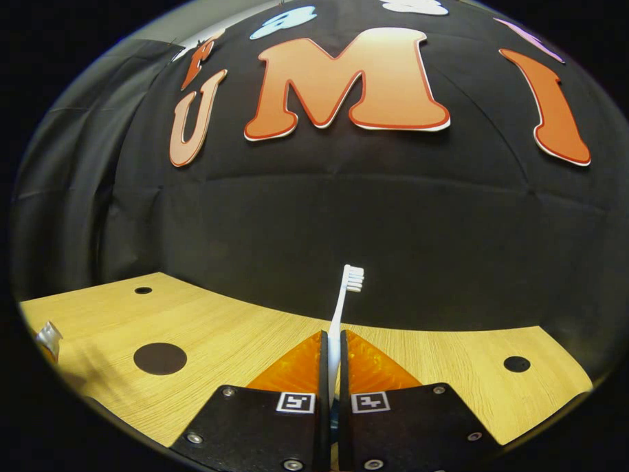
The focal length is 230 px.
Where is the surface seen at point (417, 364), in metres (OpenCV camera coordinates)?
(0.138, 0.200, 0.228)

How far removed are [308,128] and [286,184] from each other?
110 mm

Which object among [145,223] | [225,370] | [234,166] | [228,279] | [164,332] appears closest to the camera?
[225,370]

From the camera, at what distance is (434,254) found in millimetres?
283

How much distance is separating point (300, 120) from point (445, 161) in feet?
0.775

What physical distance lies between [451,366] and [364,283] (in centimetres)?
20.6

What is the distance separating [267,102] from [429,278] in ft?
1.442

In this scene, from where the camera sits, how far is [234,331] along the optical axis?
324mm

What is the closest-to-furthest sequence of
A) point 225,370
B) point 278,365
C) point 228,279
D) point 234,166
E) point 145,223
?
point 278,365, point 225,370, point 234,166, point 228,279, point 145,223

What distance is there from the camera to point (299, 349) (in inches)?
4.54

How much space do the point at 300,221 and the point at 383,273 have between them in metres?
0.162

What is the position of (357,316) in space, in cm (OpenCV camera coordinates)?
(7.4, 15.8, 35.3)

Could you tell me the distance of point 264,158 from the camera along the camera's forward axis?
35.5 centimetres

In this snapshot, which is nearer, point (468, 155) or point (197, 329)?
point (468, 155)

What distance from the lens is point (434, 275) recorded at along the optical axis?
28.9 cm

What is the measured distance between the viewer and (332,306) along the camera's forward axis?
14.49 inches

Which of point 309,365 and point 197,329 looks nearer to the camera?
point 309,365

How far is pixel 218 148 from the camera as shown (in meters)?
0.395

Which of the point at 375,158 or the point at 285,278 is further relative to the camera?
the point at 285,278

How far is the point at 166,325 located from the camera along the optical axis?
0.995 ft

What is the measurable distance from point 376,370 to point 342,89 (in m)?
0.386

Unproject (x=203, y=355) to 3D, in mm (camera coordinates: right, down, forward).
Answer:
(-166, 194, 245)

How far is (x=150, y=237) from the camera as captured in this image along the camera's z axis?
0.578 m
